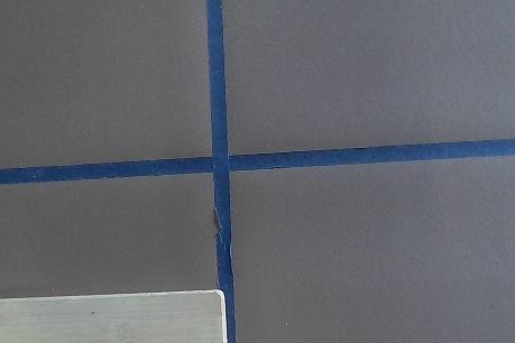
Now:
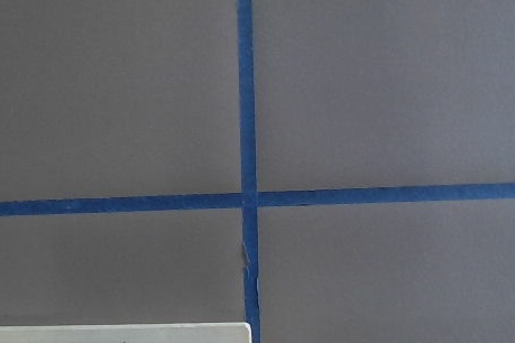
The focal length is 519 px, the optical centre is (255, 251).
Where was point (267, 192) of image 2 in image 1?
[239, 155]
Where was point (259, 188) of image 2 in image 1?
[231, 152]
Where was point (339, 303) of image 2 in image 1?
[315, 268]
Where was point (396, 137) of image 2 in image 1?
[371, 95]
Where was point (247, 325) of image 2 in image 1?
[220, 292]
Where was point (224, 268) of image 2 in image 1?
[196, 234]
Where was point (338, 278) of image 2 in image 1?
[313, 242]
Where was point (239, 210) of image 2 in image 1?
[210, 174]
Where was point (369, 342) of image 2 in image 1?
[346, 307]
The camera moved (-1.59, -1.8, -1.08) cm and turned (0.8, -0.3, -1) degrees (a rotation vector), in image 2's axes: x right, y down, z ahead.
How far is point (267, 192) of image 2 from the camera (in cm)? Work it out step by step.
Same point in image 1: (239, 155)
Lens distortion: small
With the camera's turn undone = (239, 155) rotated by (-0.8, 0.3, 1) degrees = (243, 162)
Disparity in y = 162 - 192 = -30 px
Pixels from centre = 162 - 251 = -89 px
Depth = (focal length * move down - pixels from centre * move ahead) / disparity = (519 * (-1.8) - (-89) * (-1.08)) / (-30) = (-934.2 - 96.12) / (-30) = -1030.32 / (-30) = 34.3 cm
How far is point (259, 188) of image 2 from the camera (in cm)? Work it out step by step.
Same point in image 1: (231, 152)
Lens distortion: small
With the camera's turn undone = (231, 152) rotated by (-0.8, 0.3, 1) degrees = (235, 159)
Disparity in y = 159 - 188 = -29 px
Pixels from centre = 159 - 251 = -92 px
Depth = (focal length * move down - pixels from centre * move ahead) / disparity = (519 * (-1.8) - (-92) * (-1.08)) / (-29) = (-934.2 - 99.36) / (-29) = -1033.56 / (-29) = 35.6 cm
